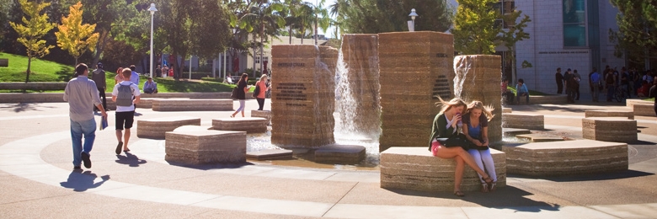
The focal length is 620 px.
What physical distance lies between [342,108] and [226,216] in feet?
33.7

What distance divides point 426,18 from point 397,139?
2850 centimetres

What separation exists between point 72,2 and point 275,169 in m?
42.7

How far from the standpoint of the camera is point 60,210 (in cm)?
680

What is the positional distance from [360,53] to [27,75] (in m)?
24.4

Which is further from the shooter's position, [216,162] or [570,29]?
[570,29]

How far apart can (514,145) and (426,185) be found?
2.40 meters

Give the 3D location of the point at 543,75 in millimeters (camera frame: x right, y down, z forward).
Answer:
(14930, -2367, 42719)

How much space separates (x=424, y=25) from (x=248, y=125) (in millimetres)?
25549

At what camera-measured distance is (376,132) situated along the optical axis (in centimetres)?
1603

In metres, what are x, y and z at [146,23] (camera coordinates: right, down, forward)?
(-15.11, -7.16, 51.03)

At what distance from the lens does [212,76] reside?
74125 millimetres

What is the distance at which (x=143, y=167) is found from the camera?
33.1ft

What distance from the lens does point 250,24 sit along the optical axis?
186 feet

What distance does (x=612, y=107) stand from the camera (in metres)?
28.3

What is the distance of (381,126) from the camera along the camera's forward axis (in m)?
12.9

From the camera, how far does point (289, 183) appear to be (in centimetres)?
859

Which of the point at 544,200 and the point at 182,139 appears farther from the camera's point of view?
the point at 182,139

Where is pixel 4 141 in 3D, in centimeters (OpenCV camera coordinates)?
(-685, 69, 1302)

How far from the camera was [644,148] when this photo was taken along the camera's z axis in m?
12.8

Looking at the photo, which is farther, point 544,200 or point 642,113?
point 642,113

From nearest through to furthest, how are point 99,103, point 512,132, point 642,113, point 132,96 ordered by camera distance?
point 99,103, point 132,96, point 512,132, point 642,113

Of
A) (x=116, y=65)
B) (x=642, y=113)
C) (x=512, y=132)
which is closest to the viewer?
(x=512, y=132)
